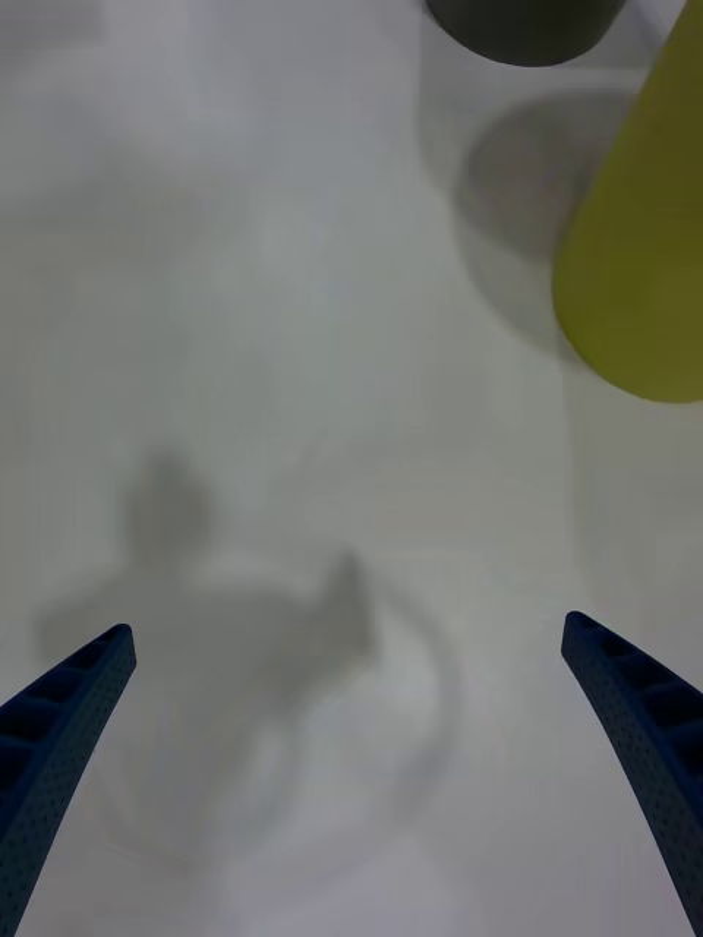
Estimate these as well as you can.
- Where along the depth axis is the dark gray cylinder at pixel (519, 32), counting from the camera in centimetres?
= 40.3
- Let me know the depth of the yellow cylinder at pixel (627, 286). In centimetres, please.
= 30.7
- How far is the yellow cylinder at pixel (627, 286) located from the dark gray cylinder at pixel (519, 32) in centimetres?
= 23.5
